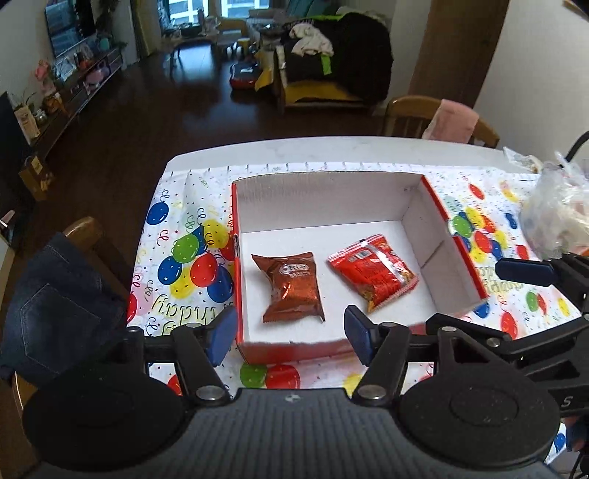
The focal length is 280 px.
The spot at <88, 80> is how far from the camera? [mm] about 2142 mm
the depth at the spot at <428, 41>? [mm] about 1547 mm
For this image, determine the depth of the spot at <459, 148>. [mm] about 623 mm
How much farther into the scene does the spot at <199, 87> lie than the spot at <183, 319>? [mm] about 2019 mm
